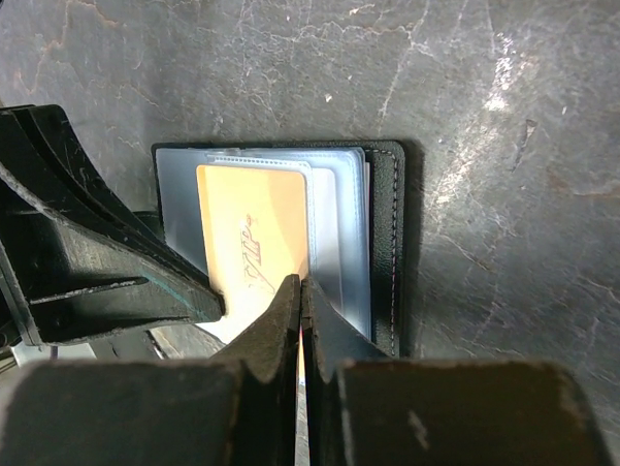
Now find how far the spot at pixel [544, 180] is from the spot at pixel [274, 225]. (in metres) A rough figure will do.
approx. 0.09 m
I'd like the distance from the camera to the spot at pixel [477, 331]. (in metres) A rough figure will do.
approx. 0.12 m
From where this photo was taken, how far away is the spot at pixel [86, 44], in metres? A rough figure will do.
approx. 0.27 m
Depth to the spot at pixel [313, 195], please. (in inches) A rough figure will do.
approx. 5 in
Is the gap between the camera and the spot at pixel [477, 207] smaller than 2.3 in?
no
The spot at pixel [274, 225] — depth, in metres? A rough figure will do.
approx. 0.15 m
